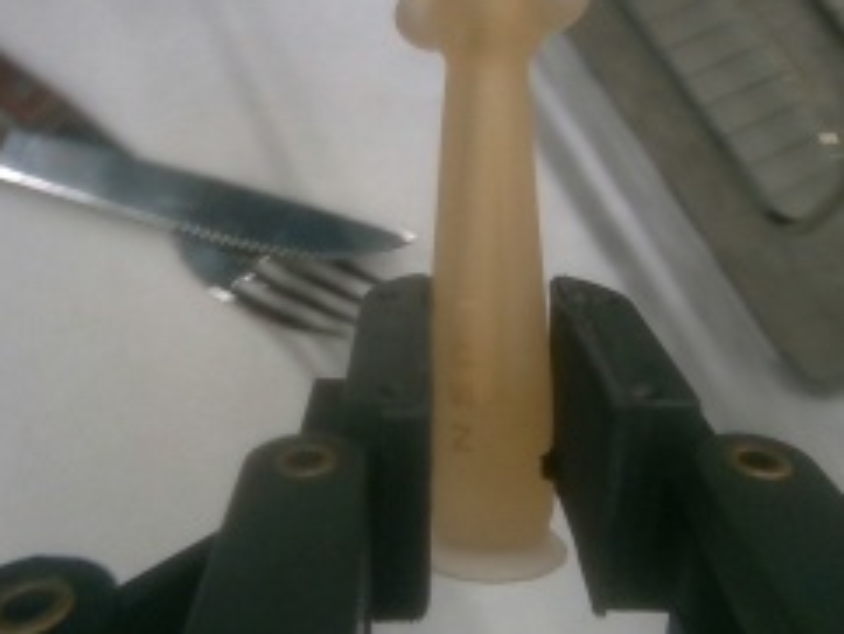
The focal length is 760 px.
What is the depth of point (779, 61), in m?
0.140
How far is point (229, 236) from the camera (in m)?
0.184
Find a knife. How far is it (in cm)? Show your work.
Pixel: (225, 215)
Endpoints: (31, 187), (46, 134)
Apparent span = sqrt((46 - 31)^2 + (187 - 134)^2) = 55 px
Real span ≈ 1.4 cm
Depth = focal length * real span / apparent span = 760 * 1.4 / 55 = 19.3 cm
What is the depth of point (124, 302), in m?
0.185
